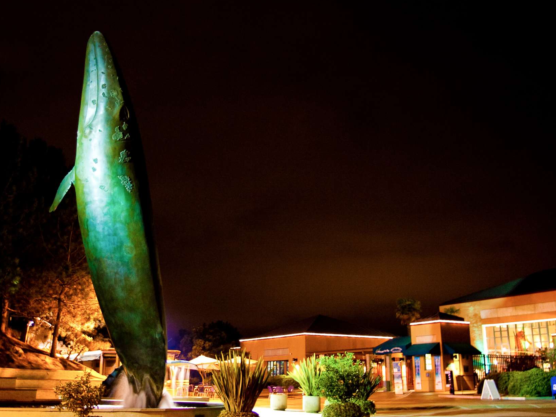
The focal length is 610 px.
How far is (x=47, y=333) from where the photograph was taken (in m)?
39.0

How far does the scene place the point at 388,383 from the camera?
125ft

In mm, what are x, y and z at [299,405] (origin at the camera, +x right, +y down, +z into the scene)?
(842, 7920, 24809)

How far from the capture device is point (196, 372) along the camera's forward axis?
59631 mm

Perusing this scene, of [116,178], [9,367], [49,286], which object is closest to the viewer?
[116,178]

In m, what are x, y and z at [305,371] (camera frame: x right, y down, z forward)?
(0.70, 4.27, 16.18)

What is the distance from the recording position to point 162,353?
1237 cm

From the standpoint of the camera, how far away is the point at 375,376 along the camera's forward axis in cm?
1513

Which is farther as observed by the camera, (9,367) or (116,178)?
(9,367)

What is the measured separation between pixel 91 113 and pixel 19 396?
31.9ft

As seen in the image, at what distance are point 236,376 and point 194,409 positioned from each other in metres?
2.92

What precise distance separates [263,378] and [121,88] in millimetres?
6255

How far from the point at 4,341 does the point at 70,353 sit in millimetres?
5974

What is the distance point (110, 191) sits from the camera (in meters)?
11.7

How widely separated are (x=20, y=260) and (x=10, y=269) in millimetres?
3856

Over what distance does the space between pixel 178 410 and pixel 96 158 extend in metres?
5.19

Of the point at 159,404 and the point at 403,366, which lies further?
the point at 403,366

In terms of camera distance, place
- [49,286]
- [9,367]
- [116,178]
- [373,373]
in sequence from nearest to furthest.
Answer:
[116,178]
[373,373]
[9,367]
[49,286]

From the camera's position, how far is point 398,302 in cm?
6062

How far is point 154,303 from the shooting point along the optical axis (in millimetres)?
12076

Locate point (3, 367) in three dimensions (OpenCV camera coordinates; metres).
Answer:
(-12.08, 7.00, 26.16)

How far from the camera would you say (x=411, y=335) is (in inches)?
1670

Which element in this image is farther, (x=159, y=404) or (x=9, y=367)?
(x=9, y=367)
